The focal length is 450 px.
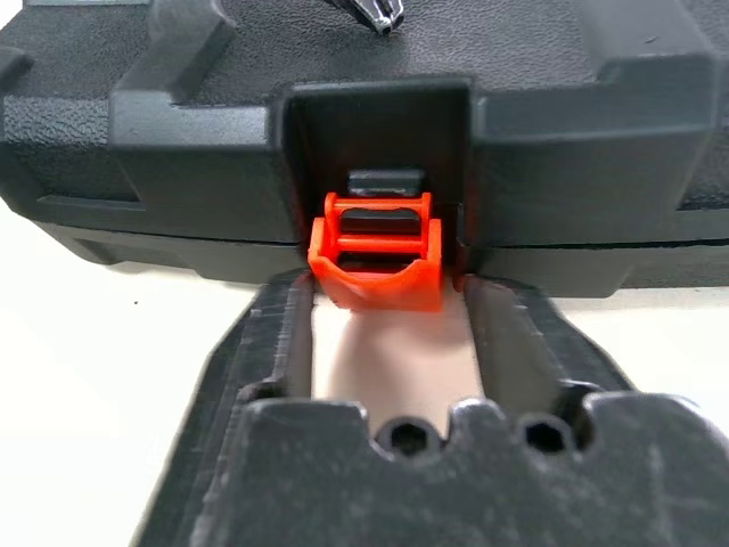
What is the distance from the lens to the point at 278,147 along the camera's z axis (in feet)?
0.27

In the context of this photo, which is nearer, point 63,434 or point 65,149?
point 65,149

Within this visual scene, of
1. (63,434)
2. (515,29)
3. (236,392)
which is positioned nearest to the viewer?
(236,392)

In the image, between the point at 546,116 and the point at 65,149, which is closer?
the point at 546,116

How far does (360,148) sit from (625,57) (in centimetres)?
4.7

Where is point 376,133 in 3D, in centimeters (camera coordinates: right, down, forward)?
(0.3, -2.6, 8.6)

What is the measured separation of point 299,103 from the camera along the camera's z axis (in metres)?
0.08

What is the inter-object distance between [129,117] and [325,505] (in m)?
0.08

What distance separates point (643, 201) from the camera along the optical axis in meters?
0.08

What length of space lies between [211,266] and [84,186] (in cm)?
3.4

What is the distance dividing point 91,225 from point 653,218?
12.2 centimetres

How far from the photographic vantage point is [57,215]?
10.8 centimetres

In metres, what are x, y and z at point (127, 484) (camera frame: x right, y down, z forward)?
(-0.055, 0.050, 0.105)

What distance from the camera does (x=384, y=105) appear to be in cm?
8.2

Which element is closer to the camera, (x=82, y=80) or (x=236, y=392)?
(x=236, y=392)

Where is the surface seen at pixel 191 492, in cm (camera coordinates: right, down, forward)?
(-2.0, 2.7, 5.4)

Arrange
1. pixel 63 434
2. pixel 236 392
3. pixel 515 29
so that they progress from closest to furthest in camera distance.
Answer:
pixel 236 392 < pixel 515 29 < pixel 63 434

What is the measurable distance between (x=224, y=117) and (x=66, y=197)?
5.0 centimetres

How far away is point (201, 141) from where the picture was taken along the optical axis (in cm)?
8.3

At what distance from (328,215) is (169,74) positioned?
1.67 inches

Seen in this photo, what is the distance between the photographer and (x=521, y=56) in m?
0.08

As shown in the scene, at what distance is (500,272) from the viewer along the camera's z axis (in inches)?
4.00

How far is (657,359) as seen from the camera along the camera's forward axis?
0.321 feet
